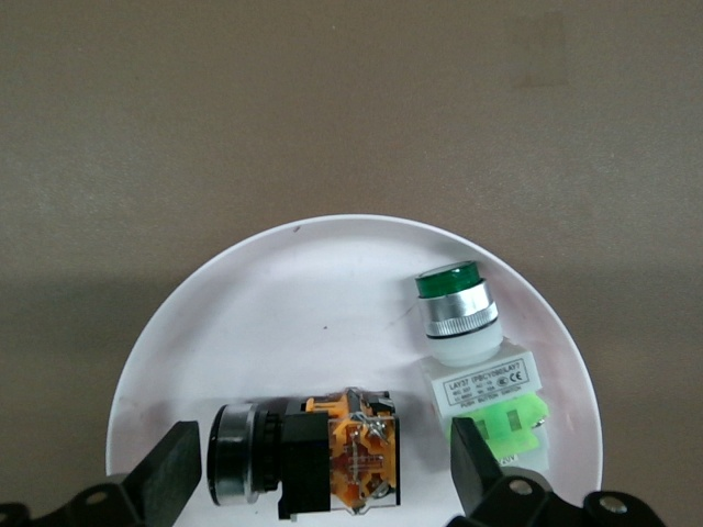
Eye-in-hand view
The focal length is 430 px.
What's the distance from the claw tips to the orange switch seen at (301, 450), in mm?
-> 20 millimetres
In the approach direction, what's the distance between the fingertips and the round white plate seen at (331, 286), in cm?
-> 1.1 centimetres
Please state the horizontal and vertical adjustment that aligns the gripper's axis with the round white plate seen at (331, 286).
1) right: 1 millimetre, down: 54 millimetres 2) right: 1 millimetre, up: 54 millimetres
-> 2) right: 1 millimetre, up: 54 millimetres
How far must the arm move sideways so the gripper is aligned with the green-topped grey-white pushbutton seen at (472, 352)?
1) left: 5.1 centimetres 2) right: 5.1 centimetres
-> 2) right: 5.1 centimetres
